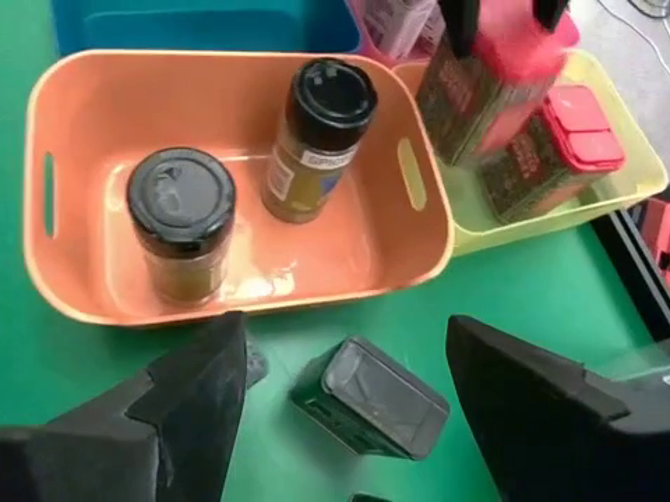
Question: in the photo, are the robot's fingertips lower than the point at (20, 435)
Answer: No

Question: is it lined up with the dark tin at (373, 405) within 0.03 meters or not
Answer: No

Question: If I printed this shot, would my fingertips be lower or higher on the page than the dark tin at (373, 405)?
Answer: Higher

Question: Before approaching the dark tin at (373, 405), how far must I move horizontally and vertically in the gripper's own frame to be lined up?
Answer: Right by 1.8 centimeters; down by 7.5 centimeters

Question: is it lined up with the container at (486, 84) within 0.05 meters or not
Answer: No

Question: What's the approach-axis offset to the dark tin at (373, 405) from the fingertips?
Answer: 6.5 centimeters

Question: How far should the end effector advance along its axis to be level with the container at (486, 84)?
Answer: 17.7 centimeters

